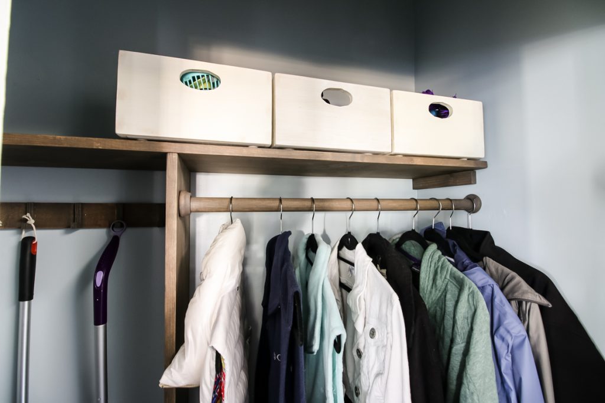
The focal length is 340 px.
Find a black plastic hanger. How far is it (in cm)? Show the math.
Position in the image: (311, 237)
Edges: (309, 264), (314, 199)
Size in the image = √((314 − 309)² + (264 − 199)²) = 65 px
Physical size ≈ 18.3 cm
Depth = focal length × physical size ÷ size in the image = 340 × 18.3 ÷ 65 = 95.7 cm
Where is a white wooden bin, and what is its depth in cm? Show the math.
Position in the image: (189, 105)
Edges: (118, 91), (270, 112)
Size in the image = √((270 − 118)² + (112 − 91)²) = 153 px
Physical size ≈ 34.6 cm
Depth = focal length × physical size ÷ size in the image = 340 × 34.6 ÷ 153 = 76.9 cm
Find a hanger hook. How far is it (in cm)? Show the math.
Position in the image: (280, 216)
Edges: (280, 196), (281, 232)
Size in the image = √((281 − 280)² + (232 − 196)²) = 36 px
Physical size ≈ 9.7 cm
Depth = focal length × physical size ÷ size in the image = 340 × 9.7 ÷ 36 = 91.6 cm
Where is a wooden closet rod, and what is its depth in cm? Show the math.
Position in the image: (321, 205)
Edges: (178, 205), (478, 205)
Size in the image = 478 − 178 = 300 px
Physical size ≈ 80.8 cm
Depth = focal length × physical size ÷ size in the image = 340 × 80.8 ÷ 300 = 91.6 cm
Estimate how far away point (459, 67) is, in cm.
117.4
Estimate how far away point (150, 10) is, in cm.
108.5
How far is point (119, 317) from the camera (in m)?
1.016
